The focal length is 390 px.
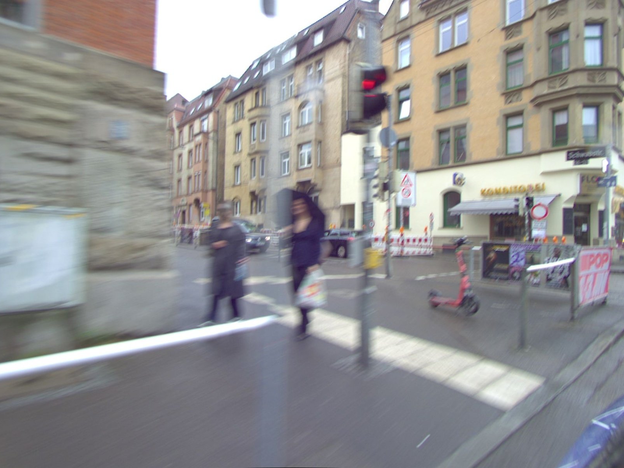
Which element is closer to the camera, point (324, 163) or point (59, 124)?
point (59, 124)

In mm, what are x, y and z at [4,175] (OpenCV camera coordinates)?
(-3121, -570, 3778)

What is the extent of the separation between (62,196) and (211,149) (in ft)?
145

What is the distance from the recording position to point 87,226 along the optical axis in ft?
13.8

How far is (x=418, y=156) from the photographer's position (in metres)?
25.2

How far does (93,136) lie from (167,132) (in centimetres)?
90

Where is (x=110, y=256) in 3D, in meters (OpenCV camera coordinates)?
(-2.30, 0.25, 4.31)

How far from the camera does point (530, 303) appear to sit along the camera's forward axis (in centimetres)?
761

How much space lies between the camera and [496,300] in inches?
310

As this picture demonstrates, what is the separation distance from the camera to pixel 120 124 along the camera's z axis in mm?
4454

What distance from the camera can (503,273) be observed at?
901 centimetres

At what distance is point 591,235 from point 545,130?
539 centimetres

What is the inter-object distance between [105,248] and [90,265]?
233mm

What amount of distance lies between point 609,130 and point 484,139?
541 cm

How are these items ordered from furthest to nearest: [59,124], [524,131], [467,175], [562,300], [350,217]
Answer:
[350,217]
[467,175]
[524,131]
[562,300]
[59,124]

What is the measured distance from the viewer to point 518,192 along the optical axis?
68.1 feet

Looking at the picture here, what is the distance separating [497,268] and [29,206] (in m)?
8.95

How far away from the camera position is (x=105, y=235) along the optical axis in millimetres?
4360

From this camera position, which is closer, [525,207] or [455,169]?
[525,207]

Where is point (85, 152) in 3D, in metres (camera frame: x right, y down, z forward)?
(-2.55, -0.89, 4.24)

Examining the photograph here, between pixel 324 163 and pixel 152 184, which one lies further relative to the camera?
pixel 152 184

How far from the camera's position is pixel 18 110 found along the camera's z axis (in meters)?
3.87

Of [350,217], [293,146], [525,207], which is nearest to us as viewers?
[293,146]
